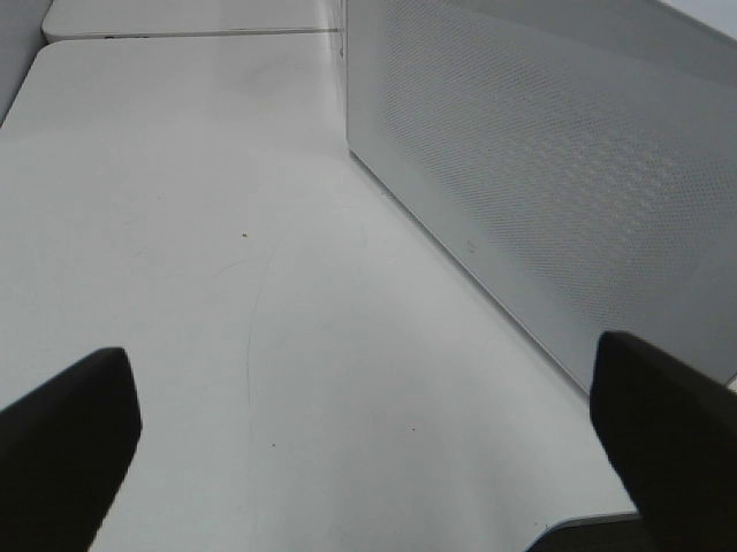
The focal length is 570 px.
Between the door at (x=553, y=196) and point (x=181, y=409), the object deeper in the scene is point (x=181, y=409).
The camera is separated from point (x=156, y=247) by 47.6 cm.
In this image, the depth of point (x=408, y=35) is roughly 38.7 cm.
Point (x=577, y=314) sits 35.2 cm from the camera.
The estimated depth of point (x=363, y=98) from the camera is 47.8 cm.
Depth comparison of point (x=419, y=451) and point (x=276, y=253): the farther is point (x=276, y=253).
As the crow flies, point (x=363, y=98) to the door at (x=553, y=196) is 21.1 cm.
